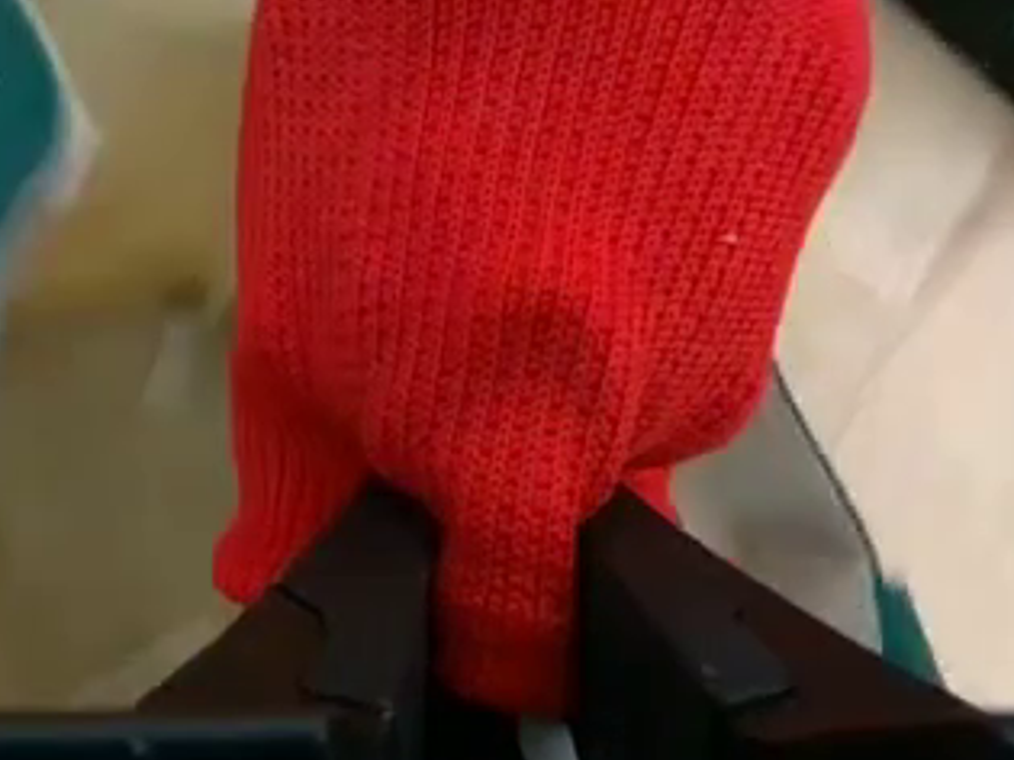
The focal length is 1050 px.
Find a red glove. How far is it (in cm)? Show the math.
Position in the image: (545, 156)
Opposite edges: (241, 142), (786, 294)
Span in pixels = sqrt((786 - 241)^2 + (294 - 142)^2) = 566 px
Physical span: about 5.6 cm
Depth = focal length * physical span / span in pixels = 1050 * 5.6 / 566 = 10.4 cm
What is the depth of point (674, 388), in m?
0.097
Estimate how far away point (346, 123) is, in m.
0.098
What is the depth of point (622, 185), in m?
0.095
